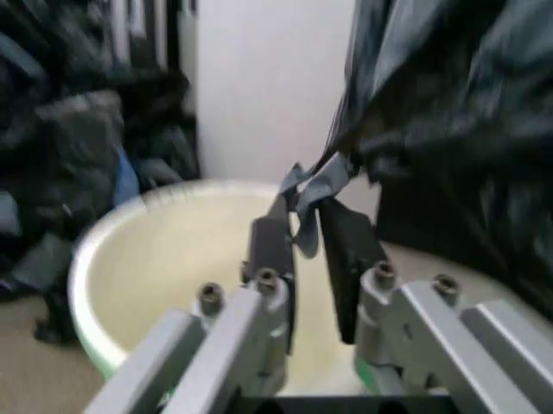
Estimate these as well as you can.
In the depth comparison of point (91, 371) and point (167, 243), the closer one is point (167, 243).
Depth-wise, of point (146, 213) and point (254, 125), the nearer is point (146, 213).
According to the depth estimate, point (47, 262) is 50 centimeters from the camera.
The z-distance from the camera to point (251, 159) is 69 centimeters.
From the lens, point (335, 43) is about 49 centimeters away.
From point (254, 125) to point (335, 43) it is 24 centimeters.
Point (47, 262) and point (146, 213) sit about 35 centimeters from each other.
